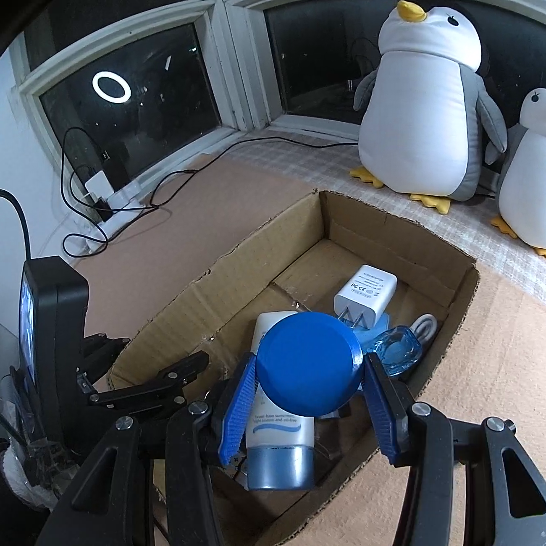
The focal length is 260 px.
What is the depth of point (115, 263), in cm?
31.9
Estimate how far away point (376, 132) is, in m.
0.275
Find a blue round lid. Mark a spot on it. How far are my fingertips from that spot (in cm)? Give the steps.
Where the fingertips would meet: pixel (310, 363), depth ≈ 12.9 cm
Blue round lid: pixel (311, 357), depth ≈ 11.0 cm
Forward = object depth - fingertip depth = 11.0 - 12.9 = -1.9 cm
Right of the fingertips ≈ 0.0 cm
Down from the fingertips ≈ -0.8 cm
Total distance = sqrt(forward^2 + right^2 + down^2) = sqrt((-1.9)^2 + 0.0^2 + (-0.8)^2) = 2.1 cm
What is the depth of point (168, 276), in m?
0.283
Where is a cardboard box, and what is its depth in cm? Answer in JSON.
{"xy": [306, 253], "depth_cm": 26.5}
